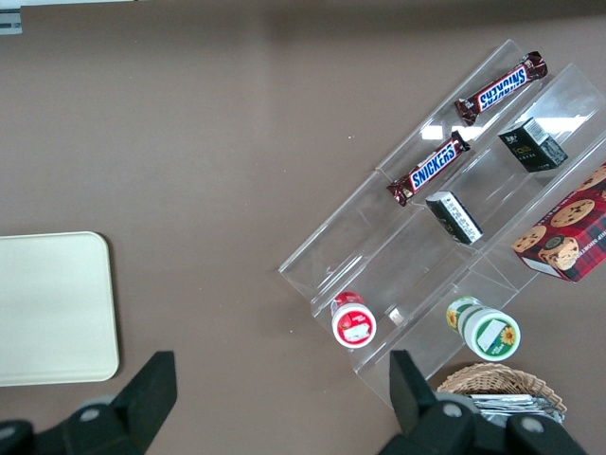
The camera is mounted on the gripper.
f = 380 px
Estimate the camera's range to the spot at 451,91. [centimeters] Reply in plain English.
It's about 60.1 cm away.

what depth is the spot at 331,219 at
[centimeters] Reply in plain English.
The depth is 60.7 cm.

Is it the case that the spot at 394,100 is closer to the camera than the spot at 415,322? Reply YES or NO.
NO

